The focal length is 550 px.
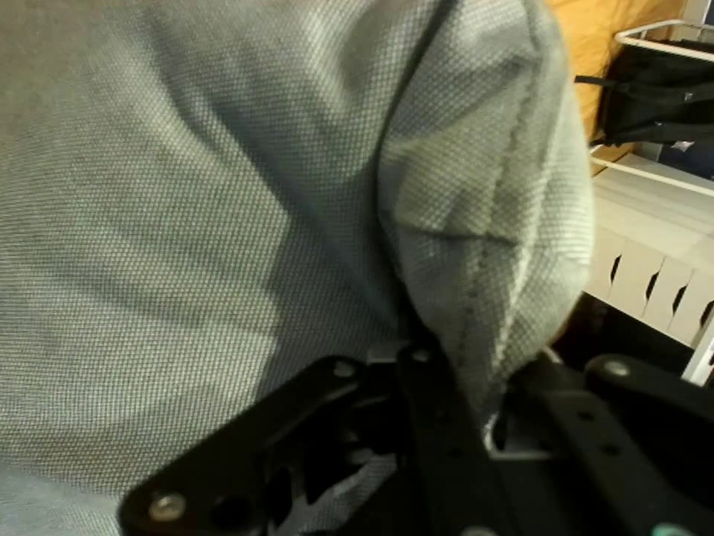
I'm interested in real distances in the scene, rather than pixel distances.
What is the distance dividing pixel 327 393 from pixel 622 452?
5.4cm

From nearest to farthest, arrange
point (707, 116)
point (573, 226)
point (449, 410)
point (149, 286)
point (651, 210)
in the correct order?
point (449, 410) < point (573, 226) < point (149, 286) < point (707, 116) < point (651, 210)

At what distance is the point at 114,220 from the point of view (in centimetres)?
15.2

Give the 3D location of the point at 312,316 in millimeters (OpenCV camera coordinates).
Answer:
(-12, 13, 149)

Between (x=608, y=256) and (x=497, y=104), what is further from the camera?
(x=608, y=256)

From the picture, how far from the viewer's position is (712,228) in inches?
78.10

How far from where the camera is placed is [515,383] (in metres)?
0.119

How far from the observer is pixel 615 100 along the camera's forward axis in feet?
6.519

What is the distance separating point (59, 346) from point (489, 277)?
120mm

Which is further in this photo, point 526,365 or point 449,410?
point 526,365

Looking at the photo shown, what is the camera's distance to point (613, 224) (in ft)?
6.784

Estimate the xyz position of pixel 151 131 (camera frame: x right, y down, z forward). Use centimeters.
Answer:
(-5.8, -3.9, 15.3)

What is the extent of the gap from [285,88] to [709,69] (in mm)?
2067

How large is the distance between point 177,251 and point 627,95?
2.114 m

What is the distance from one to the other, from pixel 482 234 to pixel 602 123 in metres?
2.209

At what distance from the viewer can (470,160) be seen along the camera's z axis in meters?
0.123

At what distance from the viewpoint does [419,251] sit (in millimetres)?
129

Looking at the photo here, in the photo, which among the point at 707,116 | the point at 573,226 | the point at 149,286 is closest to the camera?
the point at 573,226

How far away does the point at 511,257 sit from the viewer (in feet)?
0.387

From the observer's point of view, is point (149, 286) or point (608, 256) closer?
point (149, 286)

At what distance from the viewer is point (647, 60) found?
1867 mm

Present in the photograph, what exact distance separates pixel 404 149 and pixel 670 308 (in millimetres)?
2213

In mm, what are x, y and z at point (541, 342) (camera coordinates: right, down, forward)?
(41, 17, 123)
